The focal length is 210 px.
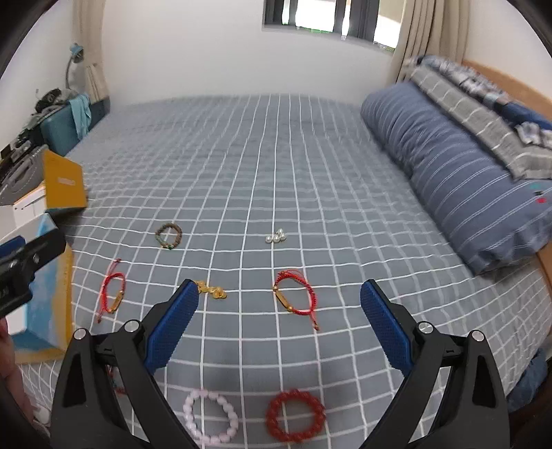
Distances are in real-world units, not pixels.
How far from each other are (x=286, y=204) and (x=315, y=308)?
0.779ft

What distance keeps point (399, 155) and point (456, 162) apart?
28.1 cm

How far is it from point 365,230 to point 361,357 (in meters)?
0.250

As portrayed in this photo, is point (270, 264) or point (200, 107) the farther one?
point (200, 107)

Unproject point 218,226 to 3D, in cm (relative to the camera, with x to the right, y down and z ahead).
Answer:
(-12.1, 0.1, 39.0)

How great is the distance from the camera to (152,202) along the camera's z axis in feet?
1.385

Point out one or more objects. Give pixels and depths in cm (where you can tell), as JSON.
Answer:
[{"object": "red cord bracelet", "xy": [293, 297]}, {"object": "bed", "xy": [311, 166], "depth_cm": 59.1}]

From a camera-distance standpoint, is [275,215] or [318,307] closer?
[318,307]

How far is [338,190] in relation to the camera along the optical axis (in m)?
0.515

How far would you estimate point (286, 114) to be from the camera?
0.831 meters

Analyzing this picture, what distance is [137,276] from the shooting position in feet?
0.937

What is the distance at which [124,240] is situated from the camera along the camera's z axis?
333 mm

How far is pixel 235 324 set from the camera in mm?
259

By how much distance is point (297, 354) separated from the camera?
238 mm

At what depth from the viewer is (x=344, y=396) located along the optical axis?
19.8 centimetres

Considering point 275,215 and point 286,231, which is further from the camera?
point 275,215

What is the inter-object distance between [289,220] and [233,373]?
0.289 meters

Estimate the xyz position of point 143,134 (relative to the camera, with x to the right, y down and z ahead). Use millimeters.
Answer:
(-600, -392, 716)
